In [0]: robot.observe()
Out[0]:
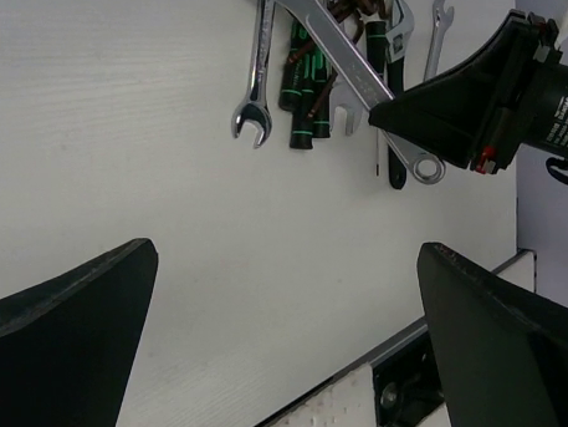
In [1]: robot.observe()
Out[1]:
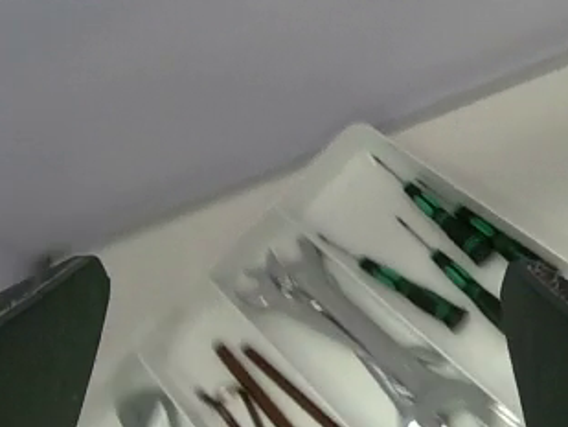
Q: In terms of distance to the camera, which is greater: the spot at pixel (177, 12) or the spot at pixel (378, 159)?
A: The spot at pixel (378, 159) lies farther out.
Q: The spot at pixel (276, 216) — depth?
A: Approximately 61.9 centimetres.
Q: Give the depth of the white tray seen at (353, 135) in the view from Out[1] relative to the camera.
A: The white tray seen at (353, 135) in the view from Out[1] sits about 61.5 centimetres away.
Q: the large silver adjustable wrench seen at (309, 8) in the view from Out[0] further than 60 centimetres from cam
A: No
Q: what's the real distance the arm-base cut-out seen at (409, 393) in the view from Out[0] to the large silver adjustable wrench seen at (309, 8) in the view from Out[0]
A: I get 43.8 centimetres.
